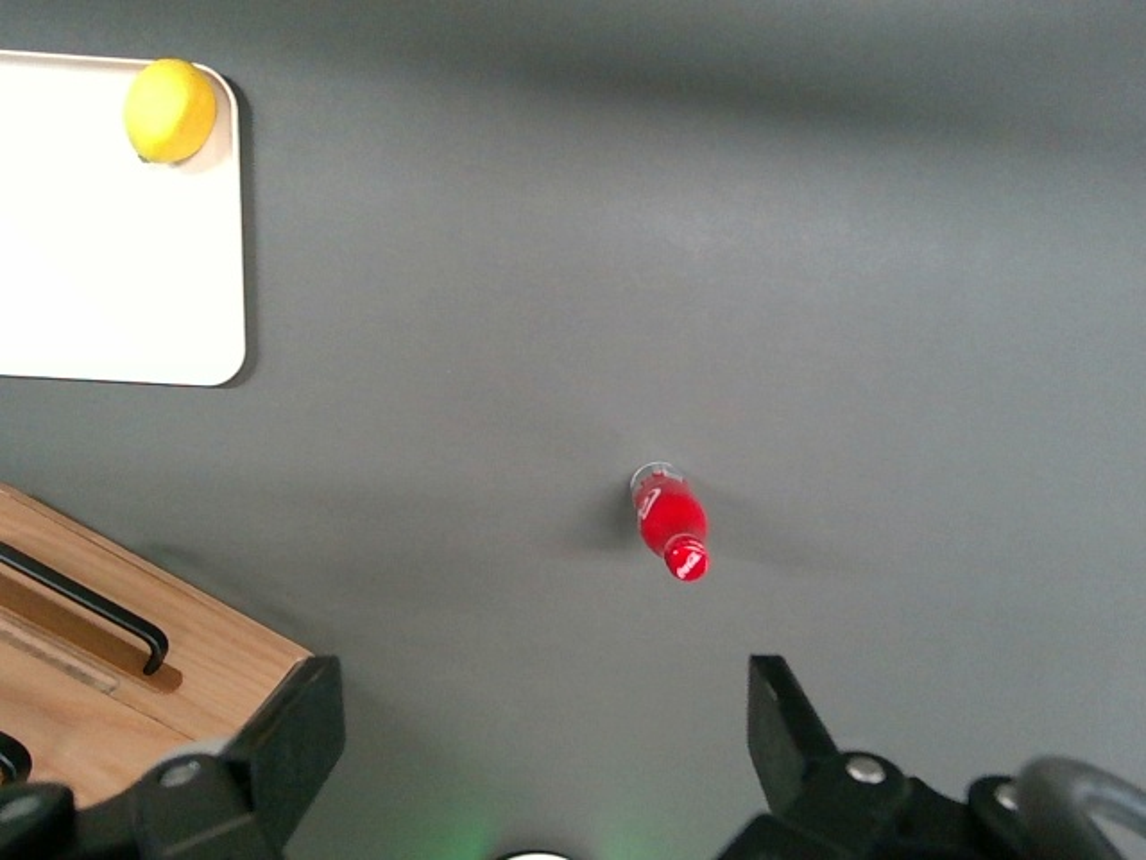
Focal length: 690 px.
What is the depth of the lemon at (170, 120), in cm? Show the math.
Real size ≈ 7.5 cm
Opposite edges: (170, 60), (170, 162)
Size in pixels = 162 - 60 = 102 px
Depth = focal length * real size / size in pixels = 690 * 7.5 / 102 = 50.7 cm
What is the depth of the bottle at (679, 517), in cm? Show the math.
Real size ≈ 5.1 cm
Opposite edges: (642, 536), (701, 507)
Size in pixels = sqrt((701 - 642)^2 + (536 - 507)^2) = 66 px
Depth = focal length * real size / size in pixels = 690 * 5.1 / 66 = 53.3 cm
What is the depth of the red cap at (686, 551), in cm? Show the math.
Real size ≈ 3.0 cm
Opposite edges: (686, 536), (686, 581)
Size in pixels = 581 - 536 = 45 px
Depth = focal length * real size / size in pixels = 690 * 3.0 / 45 = 46.0 cm
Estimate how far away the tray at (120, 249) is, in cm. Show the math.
Real size ≈ 26.6 cm
Opposite edges: (122, 60), (122, 380)
Size in pixels = 380 - 60 = 320 px
Depth = focal length * real size / size in pixels = 690 * 26.6 / 320 = 57.4 cm
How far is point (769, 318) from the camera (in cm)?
61.1
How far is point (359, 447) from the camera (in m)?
0.625
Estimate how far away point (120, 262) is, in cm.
58.9
